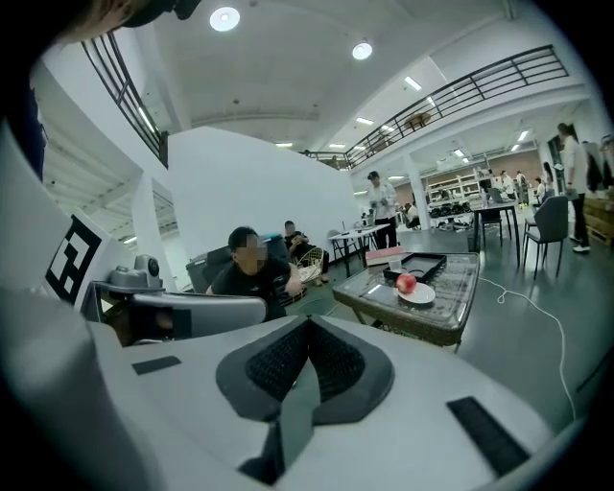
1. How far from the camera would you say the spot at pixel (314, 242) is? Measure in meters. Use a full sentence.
Seen from the camera, the spot at pixel (314, 242) lies at a depth of 3.05 m.
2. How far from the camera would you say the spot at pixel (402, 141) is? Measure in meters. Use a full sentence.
Seen from the camera, the spot at pixel (402, 141) lies at a depth of 3.18 m.
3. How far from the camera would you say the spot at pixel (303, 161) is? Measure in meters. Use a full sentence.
Seen from the camera, the spot at pixel (303, 161) lies at a depth of 3.07 m.
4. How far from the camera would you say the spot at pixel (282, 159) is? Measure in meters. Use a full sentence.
Seen from the camera, the spot at pixel (282, 159) lies at a depth of 2.82 m.
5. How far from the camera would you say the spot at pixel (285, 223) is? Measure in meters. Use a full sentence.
Seen from the camera, the spot at pixel (285, 223) lies at a depth of 2.67 m.
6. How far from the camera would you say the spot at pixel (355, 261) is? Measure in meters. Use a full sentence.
Seen from the camera, the spot at pixel (355, 261) lies at a depth of 3.06 m.
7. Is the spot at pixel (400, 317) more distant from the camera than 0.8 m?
no
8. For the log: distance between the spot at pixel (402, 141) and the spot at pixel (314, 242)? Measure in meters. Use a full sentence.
The direct distance between the spot at pixel (402, 141) and the spot at pixel (314, 242) works out to 3.86 m.
